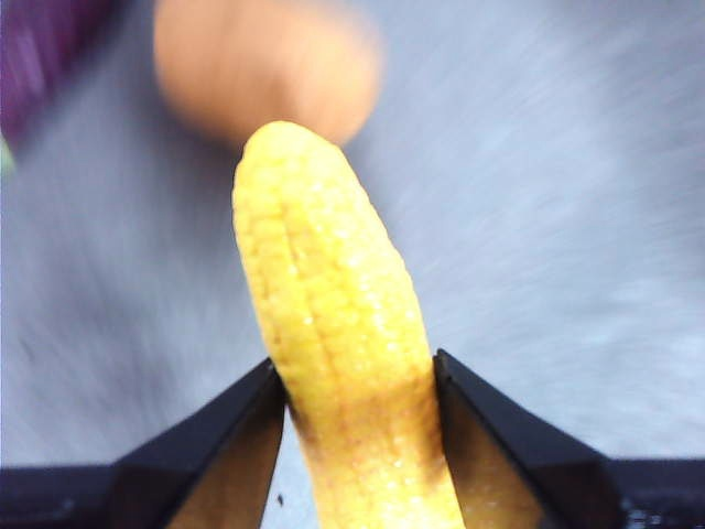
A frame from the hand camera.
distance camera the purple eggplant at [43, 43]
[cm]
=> about 20.2 cm
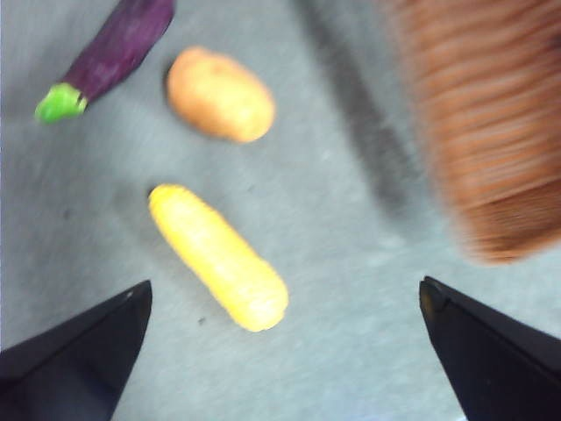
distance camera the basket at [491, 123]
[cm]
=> about 37.1 cm
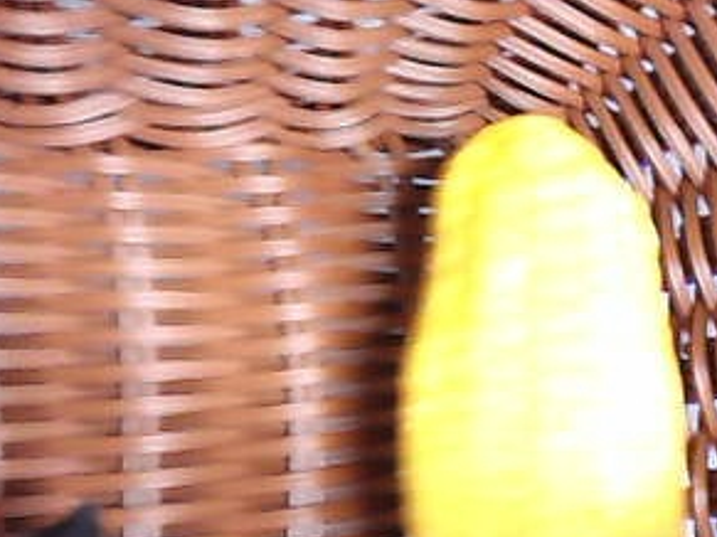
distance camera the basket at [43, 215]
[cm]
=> about 21.0 cm
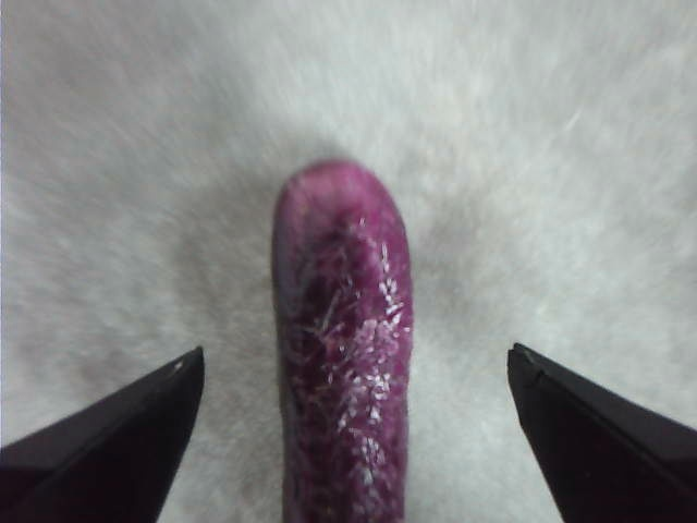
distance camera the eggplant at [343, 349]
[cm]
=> about 14.0 cm
